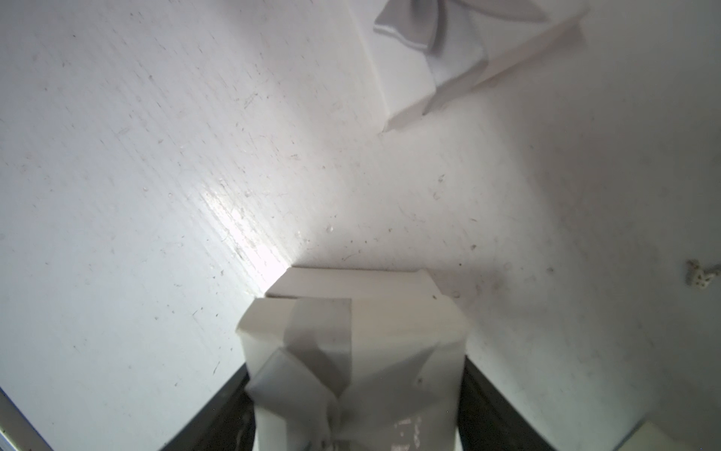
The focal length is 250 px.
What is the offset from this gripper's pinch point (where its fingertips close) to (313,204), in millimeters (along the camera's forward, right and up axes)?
(33, -23, 59)

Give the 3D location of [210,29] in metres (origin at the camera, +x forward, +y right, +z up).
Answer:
(0.119, -0.069, 0.085)

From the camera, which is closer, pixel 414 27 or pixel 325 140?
pixel 414 27

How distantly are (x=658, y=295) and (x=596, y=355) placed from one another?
4.2cm

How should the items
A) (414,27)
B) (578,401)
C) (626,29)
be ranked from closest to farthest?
(414,27) < (626,29) < (578,401)

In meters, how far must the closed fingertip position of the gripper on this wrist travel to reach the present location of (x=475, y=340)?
0.075

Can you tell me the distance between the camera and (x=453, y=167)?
12.4cm

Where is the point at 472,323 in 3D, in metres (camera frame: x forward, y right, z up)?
(0.134, 0.061, -0.050)

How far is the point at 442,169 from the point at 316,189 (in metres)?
0.063

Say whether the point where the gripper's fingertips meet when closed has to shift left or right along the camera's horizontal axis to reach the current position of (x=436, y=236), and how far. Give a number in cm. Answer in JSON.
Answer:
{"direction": "right", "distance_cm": 3.9}

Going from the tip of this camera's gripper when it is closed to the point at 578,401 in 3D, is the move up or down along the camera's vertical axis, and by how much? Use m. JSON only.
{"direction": "down", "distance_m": 0.041}

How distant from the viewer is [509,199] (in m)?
0.125

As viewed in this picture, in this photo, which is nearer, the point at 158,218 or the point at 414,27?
the point at 414,27

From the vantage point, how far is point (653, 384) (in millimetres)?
136

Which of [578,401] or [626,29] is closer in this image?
[626,29]

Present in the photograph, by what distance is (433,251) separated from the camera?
13.0 centimetres

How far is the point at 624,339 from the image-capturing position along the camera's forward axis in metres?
0.133

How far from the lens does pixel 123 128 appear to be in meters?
0.126

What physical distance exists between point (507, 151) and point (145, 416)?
24.2 cm

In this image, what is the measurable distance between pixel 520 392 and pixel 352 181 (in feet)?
0.462

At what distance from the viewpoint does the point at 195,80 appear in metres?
0.122

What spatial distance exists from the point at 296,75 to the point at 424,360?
12.3 centimetres

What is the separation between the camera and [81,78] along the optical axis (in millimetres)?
123

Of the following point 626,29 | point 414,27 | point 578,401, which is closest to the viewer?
point 414,27

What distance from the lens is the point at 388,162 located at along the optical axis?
12.4 cm

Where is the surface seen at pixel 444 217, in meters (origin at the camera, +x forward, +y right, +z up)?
(0.127, 0.043, 0.003)

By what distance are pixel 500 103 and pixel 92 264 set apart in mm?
223
